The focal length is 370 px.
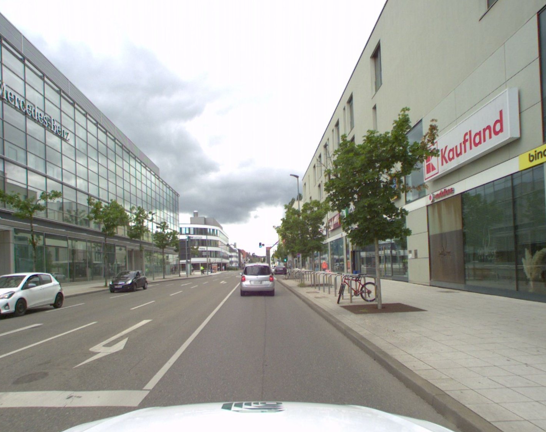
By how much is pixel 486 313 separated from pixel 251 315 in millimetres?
6079

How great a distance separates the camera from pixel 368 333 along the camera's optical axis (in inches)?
293

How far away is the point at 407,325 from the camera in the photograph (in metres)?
8.10

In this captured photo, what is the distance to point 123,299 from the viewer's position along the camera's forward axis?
1828cm

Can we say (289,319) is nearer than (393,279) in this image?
Yes

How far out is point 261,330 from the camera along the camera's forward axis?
8.38 metres

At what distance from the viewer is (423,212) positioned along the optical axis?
18841mm

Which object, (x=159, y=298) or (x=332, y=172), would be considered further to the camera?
(x=159, y=298)

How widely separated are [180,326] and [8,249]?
21172 millimetres

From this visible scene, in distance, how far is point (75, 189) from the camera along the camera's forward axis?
32535 millimetres

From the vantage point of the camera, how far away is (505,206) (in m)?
13.1

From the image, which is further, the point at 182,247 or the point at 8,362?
the point at 182,247

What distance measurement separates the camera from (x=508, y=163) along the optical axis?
12727 mm

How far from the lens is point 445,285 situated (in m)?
16.6

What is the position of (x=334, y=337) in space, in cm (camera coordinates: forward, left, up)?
(759, -127, -251)

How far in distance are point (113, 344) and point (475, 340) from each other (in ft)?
21.7

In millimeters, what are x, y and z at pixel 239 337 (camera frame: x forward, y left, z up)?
(7641, 728, -2554)

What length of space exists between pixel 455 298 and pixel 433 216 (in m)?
5.88

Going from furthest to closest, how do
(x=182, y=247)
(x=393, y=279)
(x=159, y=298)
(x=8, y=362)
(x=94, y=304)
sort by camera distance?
(x=182, y=247) > (x=393, y=279) > (x=159, y=298) > (x=94, y=304) > (x=8, y=362)

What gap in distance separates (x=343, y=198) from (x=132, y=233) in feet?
106

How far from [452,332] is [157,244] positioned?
45095 millimetres

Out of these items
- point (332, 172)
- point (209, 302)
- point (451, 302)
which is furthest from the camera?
point (209, 302)

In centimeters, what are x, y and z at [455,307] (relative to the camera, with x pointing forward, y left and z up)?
(1061, -510, -258)
